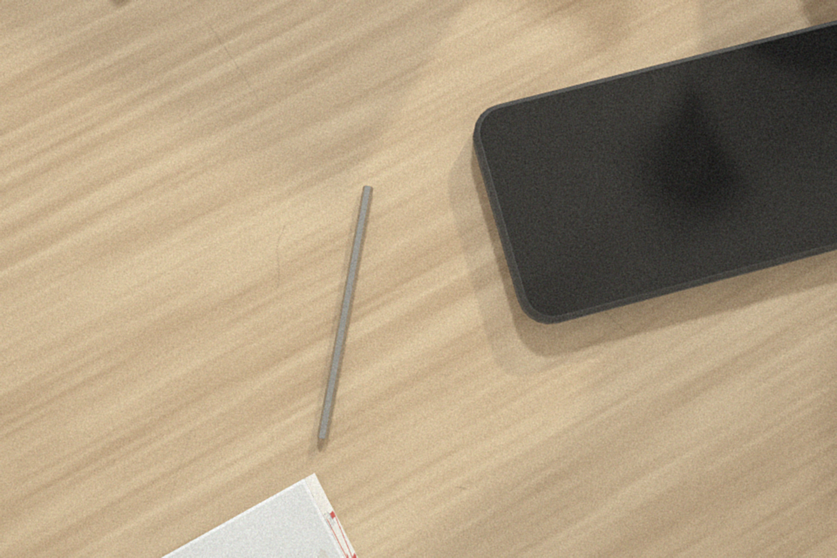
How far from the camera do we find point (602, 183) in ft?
0.880

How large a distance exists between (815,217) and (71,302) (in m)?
0.243

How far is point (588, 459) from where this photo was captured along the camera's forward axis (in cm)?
26.1

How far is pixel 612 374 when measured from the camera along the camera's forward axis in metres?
0.266

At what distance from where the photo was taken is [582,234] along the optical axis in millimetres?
265

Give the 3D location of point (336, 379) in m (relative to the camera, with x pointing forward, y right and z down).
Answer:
(0.262, -0.026, 0.032)

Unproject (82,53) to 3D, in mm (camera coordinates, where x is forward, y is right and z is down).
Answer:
(283, -116, -77)

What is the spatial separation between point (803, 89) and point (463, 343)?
0.141 m

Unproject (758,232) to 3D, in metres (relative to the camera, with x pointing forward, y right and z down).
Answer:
(0.266, 0.109, -0.015)

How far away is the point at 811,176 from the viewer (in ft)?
0.883

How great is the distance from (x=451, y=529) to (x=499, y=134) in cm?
12.7

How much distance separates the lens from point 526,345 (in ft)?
0.877

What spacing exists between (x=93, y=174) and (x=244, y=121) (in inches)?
2.09

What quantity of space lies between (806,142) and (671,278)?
0.214 ft

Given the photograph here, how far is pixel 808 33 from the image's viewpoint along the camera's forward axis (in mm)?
278

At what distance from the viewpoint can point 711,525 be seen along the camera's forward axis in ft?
0.847

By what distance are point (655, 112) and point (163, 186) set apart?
0.165 metres

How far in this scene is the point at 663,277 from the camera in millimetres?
263
